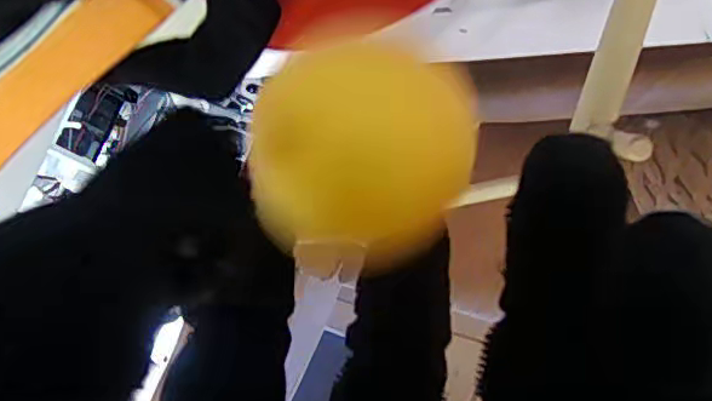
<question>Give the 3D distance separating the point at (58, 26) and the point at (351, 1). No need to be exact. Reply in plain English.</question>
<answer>About 9 cm apart.</answer>
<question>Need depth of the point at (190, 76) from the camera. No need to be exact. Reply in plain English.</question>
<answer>About 21 cm from the camera.</answer>
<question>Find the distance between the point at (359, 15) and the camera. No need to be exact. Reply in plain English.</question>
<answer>It's about 22 cm away.</answer>
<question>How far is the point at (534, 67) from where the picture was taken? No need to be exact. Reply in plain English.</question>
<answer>Its depth is about 66 cm.</answer>
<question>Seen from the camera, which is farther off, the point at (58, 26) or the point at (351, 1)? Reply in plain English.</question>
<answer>Farther: the point at (351, 1)</answer>
